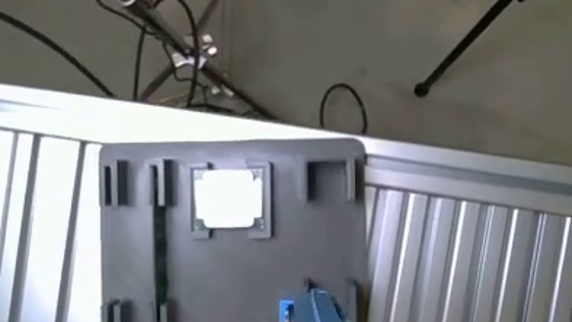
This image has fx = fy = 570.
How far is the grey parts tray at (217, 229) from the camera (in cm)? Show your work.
True span ≈ 20.5 cm
Edge pixels: (103, 283), (365, 278)
Span in pixels = √((365 - 103)² + (283 - 278)²) = 262 px
Depth = focal length · true span / span in pixels = 570 · 20.5 / 262 = 44.6 cm
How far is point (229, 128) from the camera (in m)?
0.450
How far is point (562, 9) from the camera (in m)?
1.247
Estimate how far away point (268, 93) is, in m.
1.280
